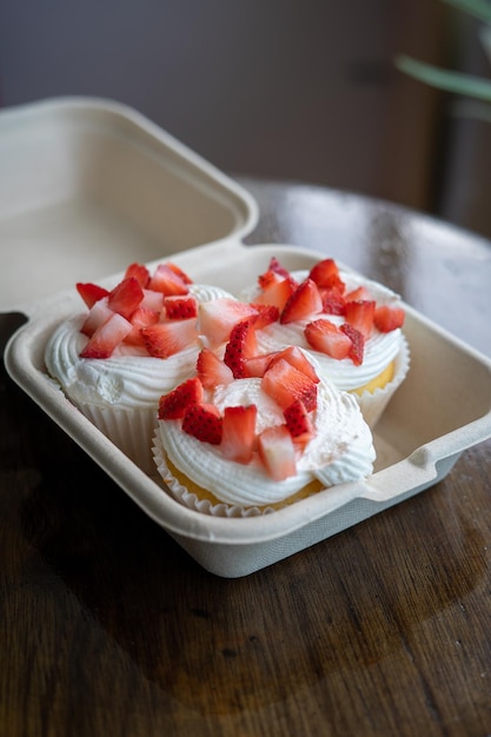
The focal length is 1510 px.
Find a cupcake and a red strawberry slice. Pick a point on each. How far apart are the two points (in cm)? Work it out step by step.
Cupcake: at (257, 431), depth ≈ 49.4 cm
Red strawberry slice: at (221, 318), depth ≈ 54.3 cm
Offset across the image ≈ 4.1 cm
Depth offset = 54.3 - 49.4 = 4.9 cm
Total distance = √(offset across the image² + depth offset²) = √(4.1² + 4.9²) = 6.4 cm
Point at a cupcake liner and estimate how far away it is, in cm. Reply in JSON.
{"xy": [193, 497], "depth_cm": 49.2}
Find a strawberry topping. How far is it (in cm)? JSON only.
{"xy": [240, 347], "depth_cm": 52.6}
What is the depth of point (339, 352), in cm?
54.0
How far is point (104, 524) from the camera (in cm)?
52.8
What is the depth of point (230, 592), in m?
0.50
